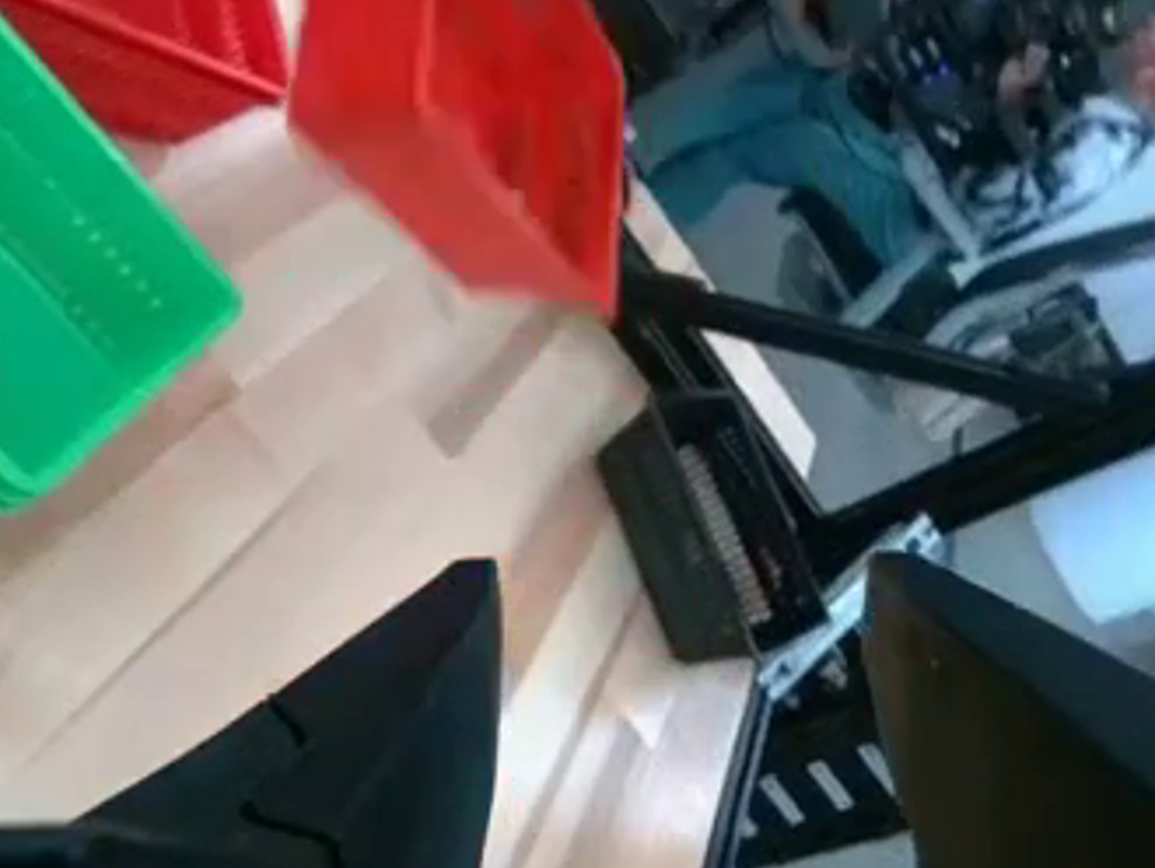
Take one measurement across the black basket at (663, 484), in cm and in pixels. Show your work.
Real span ~ 16.0 cm
Edge pixels: (656, 400), (757, 653)
Span in pixels = sqrt((757 - 656)**2 + (653 - 400)**2) = 272 px
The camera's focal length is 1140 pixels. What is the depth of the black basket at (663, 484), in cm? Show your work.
Distance from the camera = focal length * real span / span in pixels = 1140 * 16.0 / 272 = 67.1 cm
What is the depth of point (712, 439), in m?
0.73
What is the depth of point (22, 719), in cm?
33.2
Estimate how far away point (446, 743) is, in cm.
8.0
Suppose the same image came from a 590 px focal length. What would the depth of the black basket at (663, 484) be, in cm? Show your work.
Distance from the camera = focal length * real span / span in pixels = 590 * 16.0 / 272 = 34.7 cm
